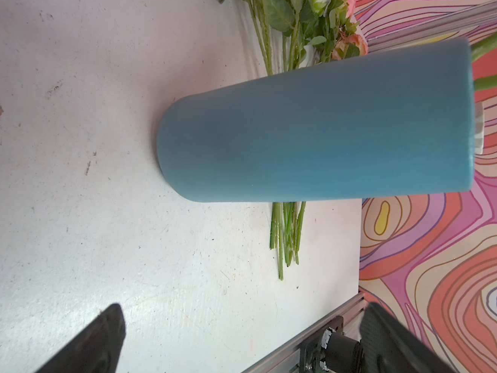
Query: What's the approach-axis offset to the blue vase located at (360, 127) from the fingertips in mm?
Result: 59
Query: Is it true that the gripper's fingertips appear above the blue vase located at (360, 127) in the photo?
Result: nope
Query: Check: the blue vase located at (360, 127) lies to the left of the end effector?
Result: nope
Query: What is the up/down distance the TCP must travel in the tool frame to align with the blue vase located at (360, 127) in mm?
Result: up: 51
